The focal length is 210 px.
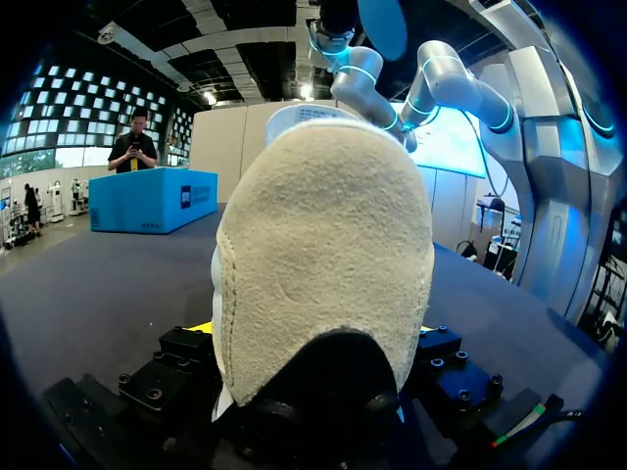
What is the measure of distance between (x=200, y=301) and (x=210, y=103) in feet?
20.565

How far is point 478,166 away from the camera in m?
1.345

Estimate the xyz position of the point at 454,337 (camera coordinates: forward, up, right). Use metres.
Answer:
(0.065, -0.041, 0.060)

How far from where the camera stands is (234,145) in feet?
7.328

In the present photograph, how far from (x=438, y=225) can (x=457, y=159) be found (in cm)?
101.0

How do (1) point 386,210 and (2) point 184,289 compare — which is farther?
(2) point 184,289

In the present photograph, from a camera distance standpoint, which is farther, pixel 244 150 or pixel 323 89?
pixel 323 89

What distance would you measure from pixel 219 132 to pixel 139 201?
240.4cm

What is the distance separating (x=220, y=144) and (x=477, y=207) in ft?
11.687

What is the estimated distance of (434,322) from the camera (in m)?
0.158

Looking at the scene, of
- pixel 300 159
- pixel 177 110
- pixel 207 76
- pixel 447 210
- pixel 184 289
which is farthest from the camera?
pixel 177 110

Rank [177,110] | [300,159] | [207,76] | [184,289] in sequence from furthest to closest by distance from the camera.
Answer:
[177,110] > [207,76] > [184,289] > [300,159]

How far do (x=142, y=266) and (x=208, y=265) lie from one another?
0.100m

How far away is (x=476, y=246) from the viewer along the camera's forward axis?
2138mm

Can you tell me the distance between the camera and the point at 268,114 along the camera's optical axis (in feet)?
6.879

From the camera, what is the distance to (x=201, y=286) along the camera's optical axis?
19.5 centimetres

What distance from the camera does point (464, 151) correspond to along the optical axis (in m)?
1.383

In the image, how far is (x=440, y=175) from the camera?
2.096m

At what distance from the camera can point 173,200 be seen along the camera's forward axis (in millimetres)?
379

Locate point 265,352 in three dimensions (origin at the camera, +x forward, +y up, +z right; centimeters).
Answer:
(4.9, -3.0, -1.2)

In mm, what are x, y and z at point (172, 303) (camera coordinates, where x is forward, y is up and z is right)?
(155, -59, -129)

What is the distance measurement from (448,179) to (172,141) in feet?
19.977

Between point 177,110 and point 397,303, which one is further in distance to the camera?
point 177,110
